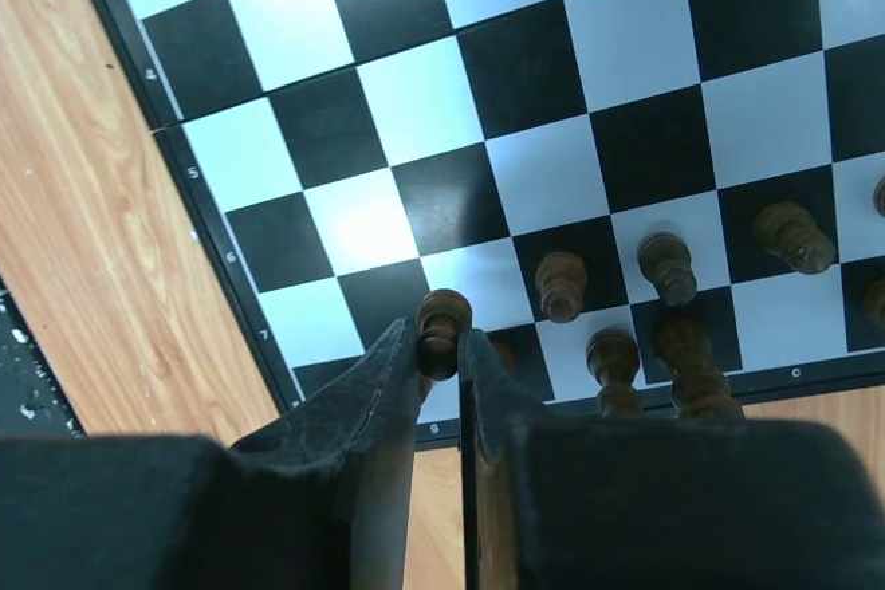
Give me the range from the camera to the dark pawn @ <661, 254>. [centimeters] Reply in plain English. The estimated depth of the dark pawn @ <661, 254> from the camera is 17.1 centimeters.
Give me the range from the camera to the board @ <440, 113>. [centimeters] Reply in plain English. The estimated depth of the board @ <440, 113> from the camera is 17.4 centimeters.
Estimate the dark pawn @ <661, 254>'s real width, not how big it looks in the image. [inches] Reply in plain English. The width of the dark pawn @ <661, 254> is 0.5 inches.
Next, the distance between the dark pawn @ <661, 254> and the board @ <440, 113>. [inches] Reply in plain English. As the crow flies, the dark pawn @ <661, 254> to the board @ <440, 113> is 3.1 inches.
